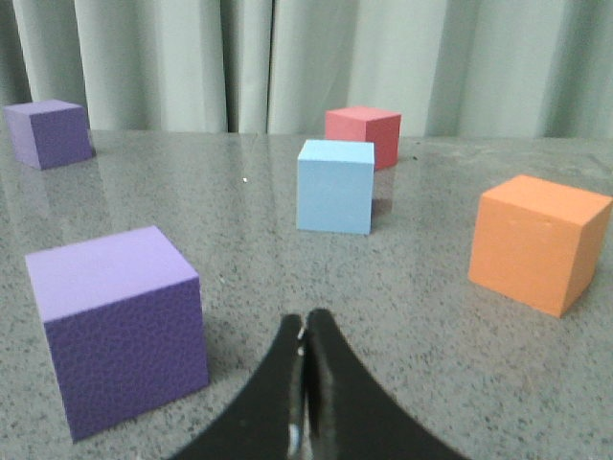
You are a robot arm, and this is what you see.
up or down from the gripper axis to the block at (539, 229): down
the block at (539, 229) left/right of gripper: right
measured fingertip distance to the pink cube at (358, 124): 42 centimetres
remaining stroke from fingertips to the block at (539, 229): 16 centimetres
